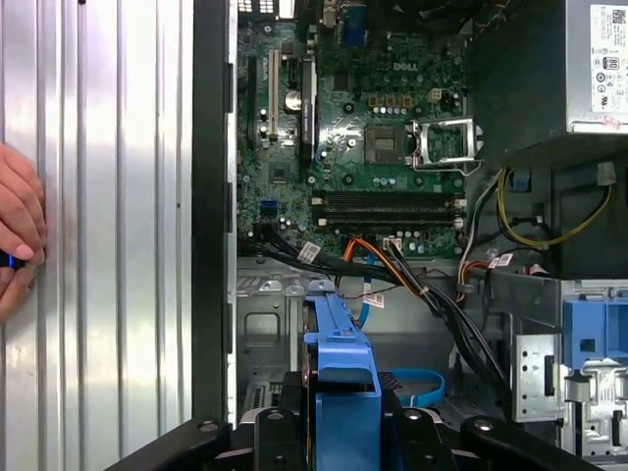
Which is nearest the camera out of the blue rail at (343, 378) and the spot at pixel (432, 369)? the blue rail at (343, 378)
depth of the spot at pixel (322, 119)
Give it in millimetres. approx. 406 mm
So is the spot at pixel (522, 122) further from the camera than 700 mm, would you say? no
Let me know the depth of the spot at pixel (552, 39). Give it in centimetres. approx. 29.2 cm
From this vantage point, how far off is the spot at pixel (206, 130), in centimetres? approx. 24.0 cm
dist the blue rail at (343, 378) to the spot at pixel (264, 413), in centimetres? approx. 2.9 cm
